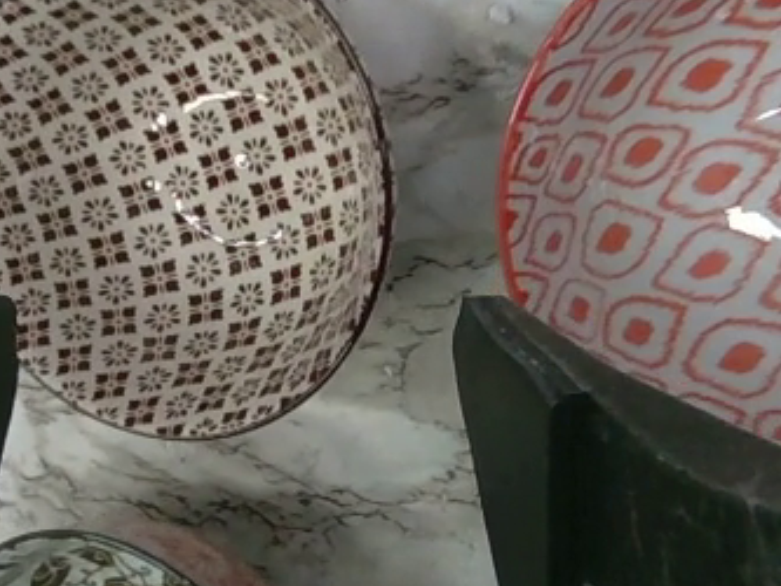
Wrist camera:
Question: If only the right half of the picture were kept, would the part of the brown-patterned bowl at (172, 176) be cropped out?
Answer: yes

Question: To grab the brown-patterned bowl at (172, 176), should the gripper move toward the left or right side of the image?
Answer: left

